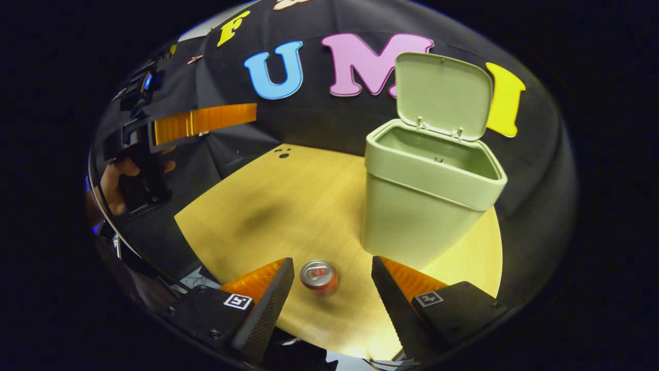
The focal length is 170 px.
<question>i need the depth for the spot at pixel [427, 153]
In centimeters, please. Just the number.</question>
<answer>33.2</answer>
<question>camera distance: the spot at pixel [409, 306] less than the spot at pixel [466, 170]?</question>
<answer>Yes.</answer>
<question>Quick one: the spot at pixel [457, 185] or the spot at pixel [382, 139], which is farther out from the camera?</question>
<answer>spot at pixel [382, 139]</answer>
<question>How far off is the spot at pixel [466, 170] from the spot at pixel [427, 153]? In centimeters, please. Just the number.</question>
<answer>10.5</answer>
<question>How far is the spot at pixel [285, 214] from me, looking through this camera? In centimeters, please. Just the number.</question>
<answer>46.9</answer>
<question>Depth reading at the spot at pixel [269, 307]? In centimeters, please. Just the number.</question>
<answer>7.1</answer>
